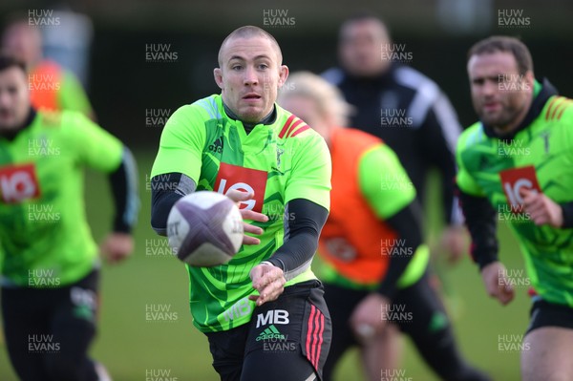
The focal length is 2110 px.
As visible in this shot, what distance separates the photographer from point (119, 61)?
5119 centimetres

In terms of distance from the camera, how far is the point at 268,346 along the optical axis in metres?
10.3

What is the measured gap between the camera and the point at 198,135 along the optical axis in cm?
1066

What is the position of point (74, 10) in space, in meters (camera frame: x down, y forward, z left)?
(-4.30, 50.59, 5.07)

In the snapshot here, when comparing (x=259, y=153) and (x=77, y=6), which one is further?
(x=77, y=6)

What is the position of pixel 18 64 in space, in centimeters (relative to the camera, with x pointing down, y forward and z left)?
(-90, 1511, 192)

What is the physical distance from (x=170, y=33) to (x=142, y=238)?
54.3 feet

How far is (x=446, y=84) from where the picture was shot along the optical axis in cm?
4912

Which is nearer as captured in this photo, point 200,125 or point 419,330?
point 200,125

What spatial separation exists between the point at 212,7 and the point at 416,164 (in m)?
46.9

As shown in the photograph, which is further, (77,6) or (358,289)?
(77,6)

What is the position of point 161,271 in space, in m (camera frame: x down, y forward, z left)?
(1.16, 30.28, 1.79)

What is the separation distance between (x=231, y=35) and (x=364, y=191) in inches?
171

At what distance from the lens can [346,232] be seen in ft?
50.2

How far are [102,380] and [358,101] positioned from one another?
18.2 feet

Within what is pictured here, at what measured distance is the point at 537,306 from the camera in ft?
42.5

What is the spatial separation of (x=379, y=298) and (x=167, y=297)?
11545mm

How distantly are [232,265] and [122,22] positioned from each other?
1605 inches

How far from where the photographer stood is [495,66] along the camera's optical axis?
1256 centimetres

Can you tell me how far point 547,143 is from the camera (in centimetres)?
1259

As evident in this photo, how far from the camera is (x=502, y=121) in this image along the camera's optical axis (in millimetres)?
12656

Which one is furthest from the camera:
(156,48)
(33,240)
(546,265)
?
(156,48)

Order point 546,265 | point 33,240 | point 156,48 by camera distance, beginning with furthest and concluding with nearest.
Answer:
point 156,48
point 33,240
point 546,265
